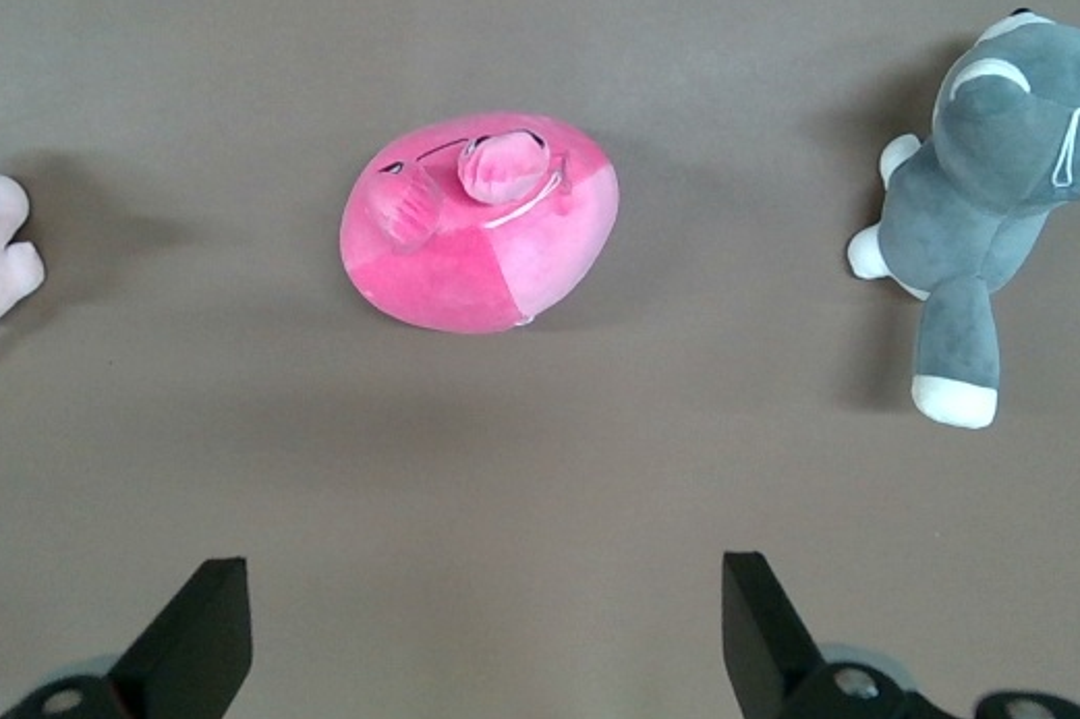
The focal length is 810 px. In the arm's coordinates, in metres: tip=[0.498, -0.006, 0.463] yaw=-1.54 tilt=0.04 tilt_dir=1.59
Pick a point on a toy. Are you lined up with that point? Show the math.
Toy: pixel (477, 220)
Where the gripper would land: (538, 305)
Error right in the image ~ -0.033 m
Error up in the image ~ 0.057 m
Image right, in the arm's axes = (cos(yaw), sin(yaw)) = (cos(-1.54), sin(-1.54)) = (0.031, -1.000)
Image up, in the arm's axes = (-sin(yaw), cos(yaw)) = (1.000, 0.031)
Move = error right * image right + error up * image up = -0.033 * (0.031, -1.000) + 0.057 * (1.000, 0.031) = (0.056, 0.035) m
Target = tip + move = (0.498, -0.006) + (0.056, 0.035) = (0.554, 0.029) m
Distance to move = sqrt(0.056**2 + 0.035**2) = 0.066 m
Lined up (within 0.02 m)? 0.066 >= 0.02, so no
